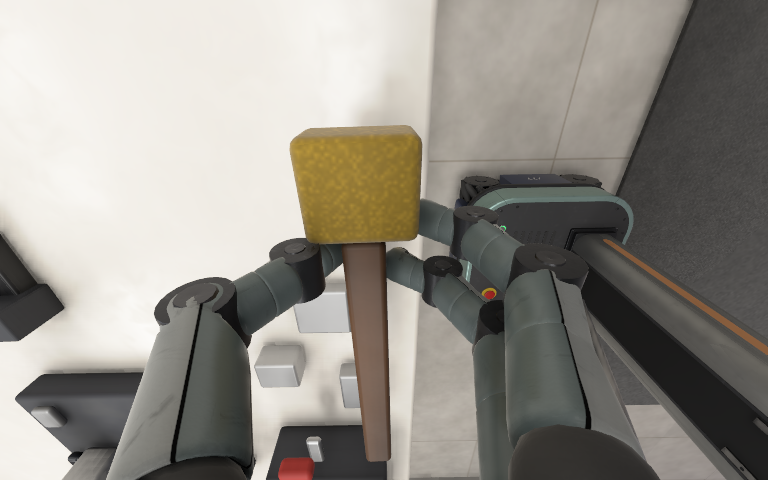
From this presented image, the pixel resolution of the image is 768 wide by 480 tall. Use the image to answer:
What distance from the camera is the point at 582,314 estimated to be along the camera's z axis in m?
0.061

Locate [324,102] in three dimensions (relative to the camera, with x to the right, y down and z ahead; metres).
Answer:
(-0.038, -0.089, 0.180)

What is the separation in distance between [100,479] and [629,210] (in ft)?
3.738

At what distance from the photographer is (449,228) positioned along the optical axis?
0.344 feet

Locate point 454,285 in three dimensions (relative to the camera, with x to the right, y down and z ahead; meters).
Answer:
(0.026, 0.017, 0.103)

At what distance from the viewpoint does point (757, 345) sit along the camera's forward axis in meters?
0.446

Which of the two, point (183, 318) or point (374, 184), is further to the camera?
point (374, 184)

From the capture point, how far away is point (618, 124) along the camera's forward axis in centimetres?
89.8

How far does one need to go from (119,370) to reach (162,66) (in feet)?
1.054

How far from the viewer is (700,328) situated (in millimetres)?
491

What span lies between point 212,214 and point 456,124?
2.775 ft

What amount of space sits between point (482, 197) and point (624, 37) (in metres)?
0.591

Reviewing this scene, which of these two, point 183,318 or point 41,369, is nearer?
point 183,318

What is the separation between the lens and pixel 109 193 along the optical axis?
0.683 ft

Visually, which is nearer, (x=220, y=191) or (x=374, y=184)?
(x=374, y=184)

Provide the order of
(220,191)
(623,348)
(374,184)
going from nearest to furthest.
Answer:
(374,184) < (220,191) < (623,348)

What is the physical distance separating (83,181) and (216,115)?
0.118m

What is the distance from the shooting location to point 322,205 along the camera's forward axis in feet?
0.322

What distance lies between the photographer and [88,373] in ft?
0.993

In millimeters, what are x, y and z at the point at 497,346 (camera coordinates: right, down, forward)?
(32, 30, 78)

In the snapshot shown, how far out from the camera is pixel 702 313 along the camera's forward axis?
510 mm

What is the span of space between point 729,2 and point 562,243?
748mm

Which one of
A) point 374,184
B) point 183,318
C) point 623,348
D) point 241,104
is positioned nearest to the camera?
point 183,318
